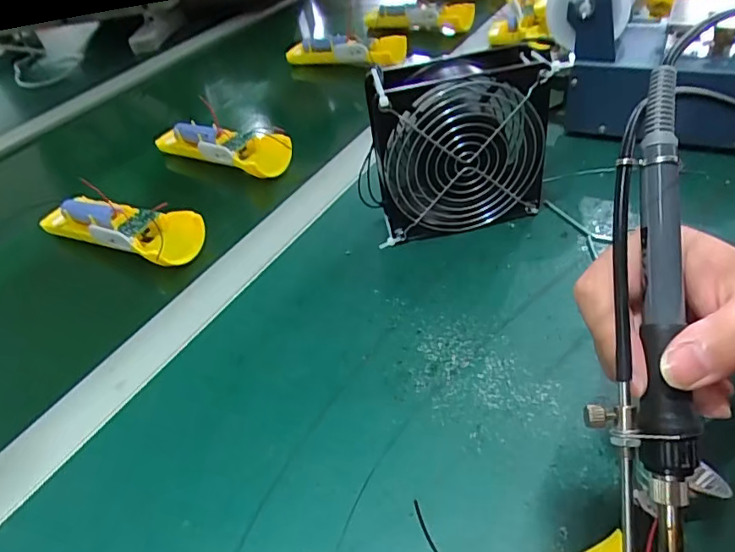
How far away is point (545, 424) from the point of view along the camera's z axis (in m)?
0.280

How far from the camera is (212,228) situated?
1.126 meters

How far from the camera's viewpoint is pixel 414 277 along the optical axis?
37.9cm

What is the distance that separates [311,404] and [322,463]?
0.126 feet

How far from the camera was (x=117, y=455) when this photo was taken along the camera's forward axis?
1.002 feet

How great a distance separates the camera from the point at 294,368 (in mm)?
336

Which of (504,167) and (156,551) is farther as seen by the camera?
(504,167)

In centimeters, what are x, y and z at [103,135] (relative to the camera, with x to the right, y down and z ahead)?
(-47.0, -25.2, 97.5)

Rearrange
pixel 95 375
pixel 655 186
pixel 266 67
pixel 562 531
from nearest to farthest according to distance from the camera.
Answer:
pixel 655 186, pixel 562 531, pixel 95 375, pixel 266 67

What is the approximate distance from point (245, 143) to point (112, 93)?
519 millimetres

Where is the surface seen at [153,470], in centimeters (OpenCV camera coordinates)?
(-11.6, 10.6, 29.6)

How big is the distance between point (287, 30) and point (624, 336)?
0.999m

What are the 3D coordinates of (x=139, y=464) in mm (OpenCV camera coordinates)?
(-125, 104, 299)

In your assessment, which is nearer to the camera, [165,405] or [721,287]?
[721,287]

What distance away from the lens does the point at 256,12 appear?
103.0 centimetres

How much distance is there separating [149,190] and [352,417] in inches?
36.04

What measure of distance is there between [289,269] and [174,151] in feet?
0.791

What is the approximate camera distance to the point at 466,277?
1.218ft

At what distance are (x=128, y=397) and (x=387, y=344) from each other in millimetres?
164

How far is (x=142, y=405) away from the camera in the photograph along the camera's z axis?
12.89 inches

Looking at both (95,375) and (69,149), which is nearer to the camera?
(95,375)

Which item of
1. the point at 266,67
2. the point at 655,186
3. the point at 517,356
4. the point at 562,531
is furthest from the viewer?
the point at 266,67

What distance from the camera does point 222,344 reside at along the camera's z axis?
35.7 centimetres
